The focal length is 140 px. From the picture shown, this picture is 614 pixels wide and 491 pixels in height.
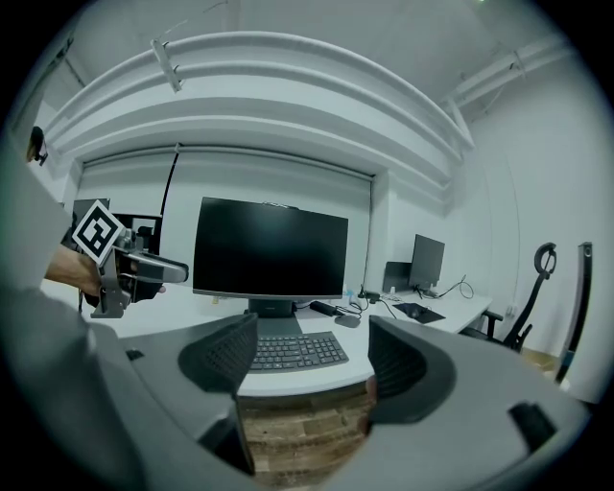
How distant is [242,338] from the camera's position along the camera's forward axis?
0.229ft

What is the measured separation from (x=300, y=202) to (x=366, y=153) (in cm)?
69.0

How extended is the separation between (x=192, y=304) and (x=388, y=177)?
1568 millimetres

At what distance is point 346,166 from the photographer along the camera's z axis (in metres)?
1.176

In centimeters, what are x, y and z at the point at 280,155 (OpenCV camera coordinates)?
(-23.6, -71.2, 104.0)

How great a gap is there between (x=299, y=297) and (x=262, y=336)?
0.181 meters

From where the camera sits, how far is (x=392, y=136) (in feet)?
3.228

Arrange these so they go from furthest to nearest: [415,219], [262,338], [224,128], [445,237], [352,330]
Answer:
1. [445,237]
2. [415,219]
3. [224,128]
4. [352,330]
5. [262,338]

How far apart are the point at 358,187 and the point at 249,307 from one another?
1266 mm

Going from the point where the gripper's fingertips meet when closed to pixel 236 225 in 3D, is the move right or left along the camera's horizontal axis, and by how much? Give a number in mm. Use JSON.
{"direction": "left", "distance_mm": 236}

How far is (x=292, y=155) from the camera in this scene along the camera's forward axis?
3.482 ft

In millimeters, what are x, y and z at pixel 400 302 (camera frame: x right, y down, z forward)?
(599, 384, 837)

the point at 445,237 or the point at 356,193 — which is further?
the point at 445,237

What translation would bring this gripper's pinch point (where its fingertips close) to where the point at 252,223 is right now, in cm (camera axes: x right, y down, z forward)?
(-18.5, -12.3, 35.6)

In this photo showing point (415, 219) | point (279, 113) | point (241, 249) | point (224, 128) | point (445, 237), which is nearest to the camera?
point (241, 249)

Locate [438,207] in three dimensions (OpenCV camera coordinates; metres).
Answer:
(1.507, -0.438, 1.345)

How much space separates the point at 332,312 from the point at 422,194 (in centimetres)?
150.3

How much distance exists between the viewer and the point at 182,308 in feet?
1.508

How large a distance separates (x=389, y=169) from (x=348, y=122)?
52.3 centimetres

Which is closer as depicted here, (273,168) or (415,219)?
(273,168)

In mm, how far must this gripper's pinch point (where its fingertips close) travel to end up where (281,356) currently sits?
334

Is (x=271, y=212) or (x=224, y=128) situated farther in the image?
(x=224, y=128)

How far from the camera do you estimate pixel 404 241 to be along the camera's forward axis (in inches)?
46.08

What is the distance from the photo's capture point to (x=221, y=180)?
95.9 centimetres

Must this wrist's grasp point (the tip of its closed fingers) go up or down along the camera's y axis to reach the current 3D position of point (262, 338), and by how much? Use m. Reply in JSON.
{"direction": "down", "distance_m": 0.227}

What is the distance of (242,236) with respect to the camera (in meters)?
0.451

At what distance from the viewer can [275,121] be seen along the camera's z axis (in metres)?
0.866
